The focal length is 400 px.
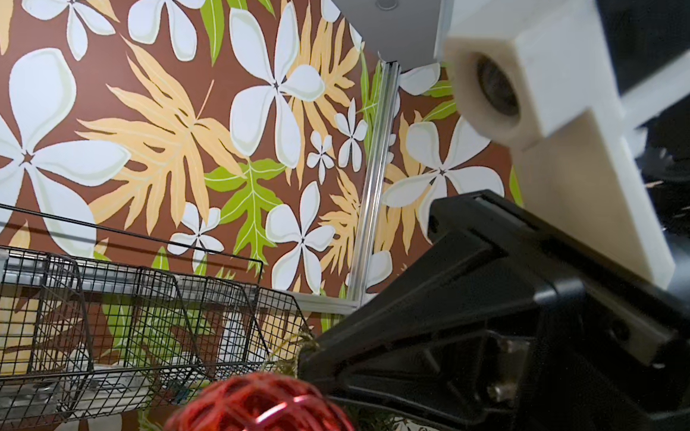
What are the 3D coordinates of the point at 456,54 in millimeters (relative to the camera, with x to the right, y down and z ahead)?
(29, -41, 124)

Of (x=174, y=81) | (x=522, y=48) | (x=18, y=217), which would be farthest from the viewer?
(x=174, y=81)

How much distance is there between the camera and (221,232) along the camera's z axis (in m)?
0.607

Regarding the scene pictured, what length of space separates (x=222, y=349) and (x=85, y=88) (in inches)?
16.12

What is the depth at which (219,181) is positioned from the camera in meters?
0.598

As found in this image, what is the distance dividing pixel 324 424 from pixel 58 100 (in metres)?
0.470

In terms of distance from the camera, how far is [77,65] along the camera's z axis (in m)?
0.410

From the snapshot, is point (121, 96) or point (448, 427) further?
point (121, 96)

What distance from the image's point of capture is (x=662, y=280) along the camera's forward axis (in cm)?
13.3

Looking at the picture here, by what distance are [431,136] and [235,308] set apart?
58.1 cm

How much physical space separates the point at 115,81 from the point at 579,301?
0.500m

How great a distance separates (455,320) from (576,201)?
5.0 centimetres

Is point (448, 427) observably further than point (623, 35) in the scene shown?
Yes

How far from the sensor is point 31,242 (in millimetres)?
373

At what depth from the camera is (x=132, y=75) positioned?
0.468m

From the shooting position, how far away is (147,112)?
0.488 meters

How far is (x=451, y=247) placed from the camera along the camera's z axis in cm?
16.0

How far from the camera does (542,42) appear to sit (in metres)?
0.104

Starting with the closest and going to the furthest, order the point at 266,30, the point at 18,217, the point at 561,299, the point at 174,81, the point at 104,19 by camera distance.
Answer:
the point at 561,299 → the point at 18,217 → the point at 104,19 → the point at 174,81 → the point at 266,30

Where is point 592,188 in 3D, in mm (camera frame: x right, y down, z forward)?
(68, -6, 132)

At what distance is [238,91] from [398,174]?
479 millimetres

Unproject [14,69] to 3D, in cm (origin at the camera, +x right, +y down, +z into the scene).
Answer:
(-33.4, -14.0, 35.7)

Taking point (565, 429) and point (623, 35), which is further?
point (565, 429)
